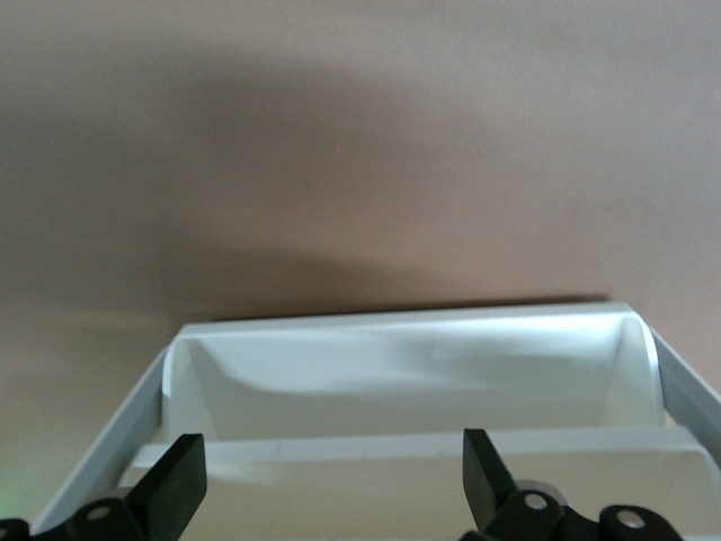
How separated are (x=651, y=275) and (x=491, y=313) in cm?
9.5

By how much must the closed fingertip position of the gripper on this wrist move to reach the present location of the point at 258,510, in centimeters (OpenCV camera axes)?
(-3.9, 4.8, 3.9)

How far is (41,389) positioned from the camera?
29.6 cm

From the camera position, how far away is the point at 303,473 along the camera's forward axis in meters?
0.193

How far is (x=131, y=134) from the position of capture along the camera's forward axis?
21.3 cm

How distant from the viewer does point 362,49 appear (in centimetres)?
19.2

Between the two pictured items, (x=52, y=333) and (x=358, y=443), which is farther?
(x=52, y=333)

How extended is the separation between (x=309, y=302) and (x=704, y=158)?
0.216 meters

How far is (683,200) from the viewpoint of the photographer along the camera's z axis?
221mm

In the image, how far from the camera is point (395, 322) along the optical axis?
0.774 feet

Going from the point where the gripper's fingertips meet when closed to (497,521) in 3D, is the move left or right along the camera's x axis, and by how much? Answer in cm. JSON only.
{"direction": "right", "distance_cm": 4.0}

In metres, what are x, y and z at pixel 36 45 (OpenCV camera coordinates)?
(-0.147, -0.103, 0.195)

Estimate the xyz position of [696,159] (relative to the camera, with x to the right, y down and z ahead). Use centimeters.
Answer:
(16.3, -5.7, 21.2)

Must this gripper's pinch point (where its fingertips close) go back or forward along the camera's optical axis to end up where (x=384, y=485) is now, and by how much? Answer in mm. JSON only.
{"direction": "forward", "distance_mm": 30}

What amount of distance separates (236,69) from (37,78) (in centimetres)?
9.3

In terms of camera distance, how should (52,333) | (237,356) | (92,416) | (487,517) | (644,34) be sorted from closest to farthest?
(487,517), (644,34), (237,356), (52,333), (92,416)

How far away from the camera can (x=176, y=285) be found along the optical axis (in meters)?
0.254

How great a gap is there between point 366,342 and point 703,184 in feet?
0.622

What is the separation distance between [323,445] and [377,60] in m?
0.174

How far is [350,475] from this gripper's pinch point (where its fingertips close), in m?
0.039

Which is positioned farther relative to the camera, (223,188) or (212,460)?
(223,188)

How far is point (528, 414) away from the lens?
261 millimetres

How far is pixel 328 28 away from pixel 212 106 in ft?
0.213

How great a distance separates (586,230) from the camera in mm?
231

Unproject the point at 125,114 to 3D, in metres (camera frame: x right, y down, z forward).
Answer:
(-0.115, -0.077, 0.208)

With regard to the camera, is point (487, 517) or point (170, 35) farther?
point (170, 35)

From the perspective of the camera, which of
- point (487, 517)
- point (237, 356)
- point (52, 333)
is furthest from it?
point (52, 333)
